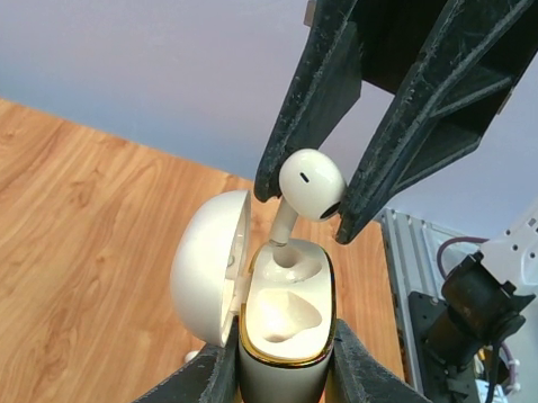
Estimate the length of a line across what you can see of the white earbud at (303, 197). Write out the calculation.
Actual size ≈ 1.5 cm
Edge pixels: (281, 194), (339, 204)
Apparent size = √((339 − 281)² + (204 − 194)²) = 59 px
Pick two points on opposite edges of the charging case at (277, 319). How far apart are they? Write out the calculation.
Actual size ≈ 5.0 cm
Edge pixels: (197, 212), (324, 380)
Apparent size = √((324 − 197)² + (380 − 212)²) = 211 px
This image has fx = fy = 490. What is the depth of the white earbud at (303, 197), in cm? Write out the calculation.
Distance from the camera = focal length × actual size ÷ apparent size = 490 × 1.5 ÷ 59 = 12.5 cm
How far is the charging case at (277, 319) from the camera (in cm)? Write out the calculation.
Distance from the camera = focal length × actual size ÷ apparent size = 490 × 5.0 ÷ 211 = 11.6 cm
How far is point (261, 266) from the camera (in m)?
0.12
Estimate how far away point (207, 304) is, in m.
0.10
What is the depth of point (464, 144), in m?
0.16
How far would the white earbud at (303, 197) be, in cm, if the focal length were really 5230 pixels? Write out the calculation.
Distance from the camera = focal length × actual size ÷ apparent size = 5230 × 1.5 ÷ 59 = 133.0 cm
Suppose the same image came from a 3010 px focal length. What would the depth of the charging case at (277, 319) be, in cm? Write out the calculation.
Distance from the camera = focal length × actual size ÷ apparent size = 3010 × 5.0 ÷ 211 = 71.3 cm
